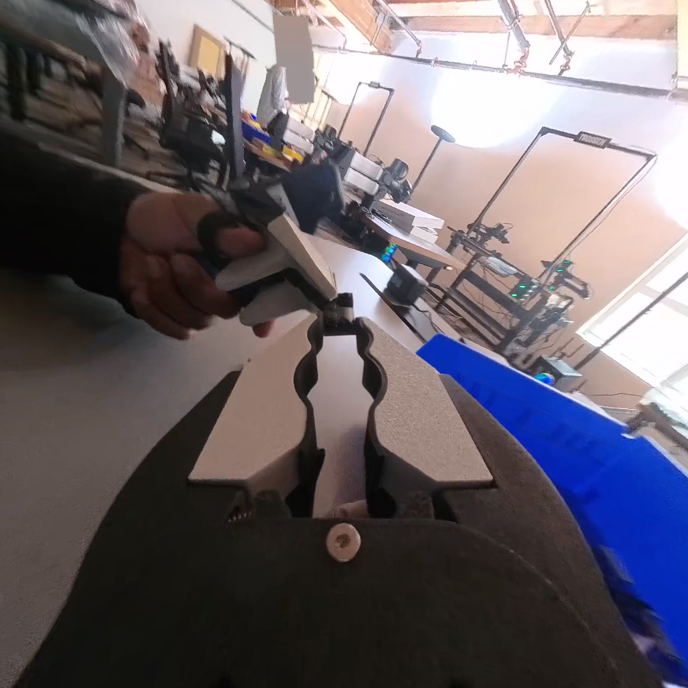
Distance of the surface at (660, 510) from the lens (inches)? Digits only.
11.0

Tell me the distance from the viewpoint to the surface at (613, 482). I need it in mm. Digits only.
321

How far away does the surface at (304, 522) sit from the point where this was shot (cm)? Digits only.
5.3

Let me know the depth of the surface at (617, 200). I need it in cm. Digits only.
210.6

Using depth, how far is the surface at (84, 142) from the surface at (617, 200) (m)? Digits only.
4.390

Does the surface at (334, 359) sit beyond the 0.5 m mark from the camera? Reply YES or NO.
NO

